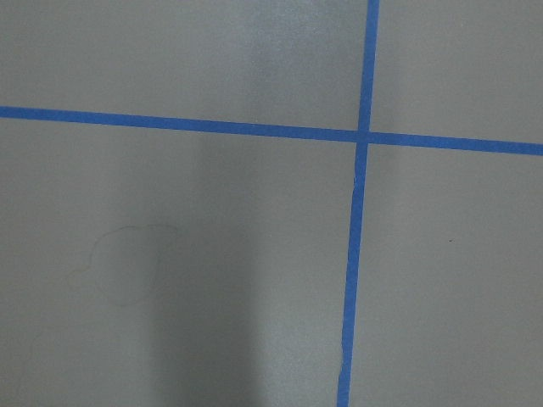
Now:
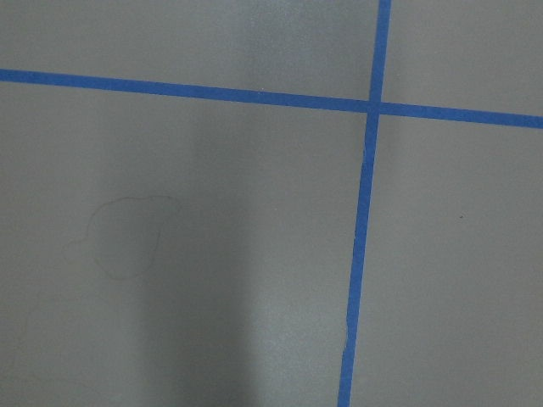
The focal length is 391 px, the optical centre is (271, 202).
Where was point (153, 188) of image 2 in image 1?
[153, 217]
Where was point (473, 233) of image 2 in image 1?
[463, 256]
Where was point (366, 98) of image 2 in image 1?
[355, 129]
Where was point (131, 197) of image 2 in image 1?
[132, 227]
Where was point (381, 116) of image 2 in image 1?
[370, 145]
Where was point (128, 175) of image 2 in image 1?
[129, 206]
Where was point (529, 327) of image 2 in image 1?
[522, 348]
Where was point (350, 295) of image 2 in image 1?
[345, 319]
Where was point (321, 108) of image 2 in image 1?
[312, 139]
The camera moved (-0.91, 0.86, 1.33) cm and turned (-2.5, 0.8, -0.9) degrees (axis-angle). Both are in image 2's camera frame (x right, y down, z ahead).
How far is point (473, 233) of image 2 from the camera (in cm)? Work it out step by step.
In image 1: (463, 256)
Lens distortion: small
With the camera's turn undone = (463, 256) rotated by (2.5, -0.8, 0.9) degrees = (455, 241)
Shift in x = 455 − 473 = -18 px
Pixels from centre = 455 − 271 = 184 px
Depth = (focal length × move right − pixels from centre × move ahead) / shift = (391 × (-0.91) − 184 × 1.33) / (-18) = (-355.81 − 244.72) / (-18) = -600.53 / (-18) = 33.4 cm
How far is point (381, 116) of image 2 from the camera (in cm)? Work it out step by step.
In image 1: (370, 145)
Lens distortion: small
With the camera's turn undone = (370, 145) rotated by (2.5, -0.8, 0.9) degrees = (366, 129)
Shift in x = 366 − 381 = -15 px
Pixels from centre = 366 − 271 = 95 px
Depth = (focal length × move right − pixels from centre × move ahead) / shift = (391 × (-0.91) − 95 × 1.33) / (-15) = (-355.81 − 126.35) / (-15) = -482.16 / (-15) = 32.1 cm
